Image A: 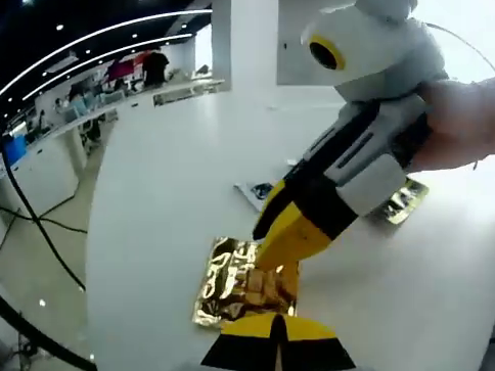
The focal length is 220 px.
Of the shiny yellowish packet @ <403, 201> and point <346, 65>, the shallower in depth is point <346, 65>.
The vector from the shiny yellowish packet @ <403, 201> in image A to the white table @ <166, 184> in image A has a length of 28cm.
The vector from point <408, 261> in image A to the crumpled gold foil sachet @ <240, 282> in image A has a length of 13cm.
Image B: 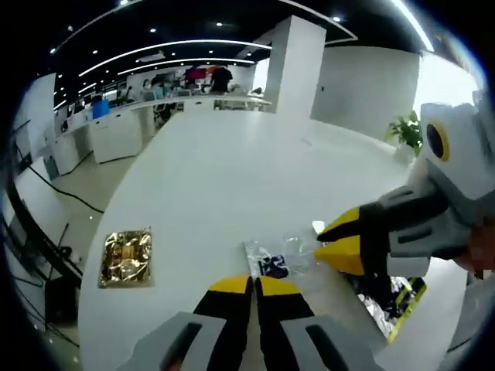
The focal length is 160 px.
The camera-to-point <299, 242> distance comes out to 16cm.
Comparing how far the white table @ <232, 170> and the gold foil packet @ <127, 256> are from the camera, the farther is the white table.
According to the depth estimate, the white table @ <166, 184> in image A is 26cm from the camera.
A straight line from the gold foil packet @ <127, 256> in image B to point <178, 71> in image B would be 514cm long.
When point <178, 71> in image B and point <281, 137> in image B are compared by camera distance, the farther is point <178, 71> in image B.
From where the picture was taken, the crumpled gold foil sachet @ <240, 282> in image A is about 13cm away.
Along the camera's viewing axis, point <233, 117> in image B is 66cm out.
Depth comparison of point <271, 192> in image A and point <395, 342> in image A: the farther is point <271, 192> in image A.
